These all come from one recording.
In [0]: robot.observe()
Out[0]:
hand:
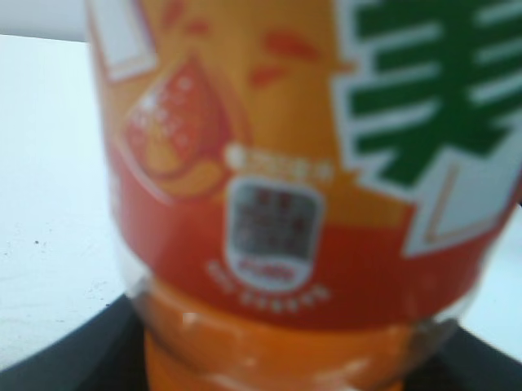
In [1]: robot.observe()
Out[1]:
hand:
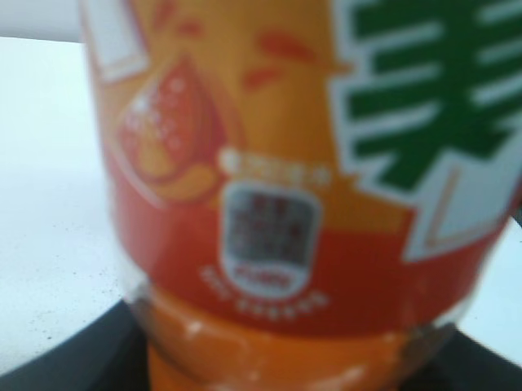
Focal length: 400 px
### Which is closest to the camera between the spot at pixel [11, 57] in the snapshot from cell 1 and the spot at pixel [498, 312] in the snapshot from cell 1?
the spot at pixel [498, 312] in the snapshot from cell 1

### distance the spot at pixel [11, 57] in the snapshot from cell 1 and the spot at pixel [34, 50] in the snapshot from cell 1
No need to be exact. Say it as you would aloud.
twenty-two millimetres

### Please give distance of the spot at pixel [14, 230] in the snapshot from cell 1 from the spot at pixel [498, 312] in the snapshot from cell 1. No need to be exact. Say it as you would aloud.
two hundred thirty-two millimetres

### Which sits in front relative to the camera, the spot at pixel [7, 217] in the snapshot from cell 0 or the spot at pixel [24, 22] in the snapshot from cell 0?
the spot at pixel [7, 217] in the snapshot from cell 0

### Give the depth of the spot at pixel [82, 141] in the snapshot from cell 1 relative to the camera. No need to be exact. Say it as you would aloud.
two hundred forty-nine millimetres

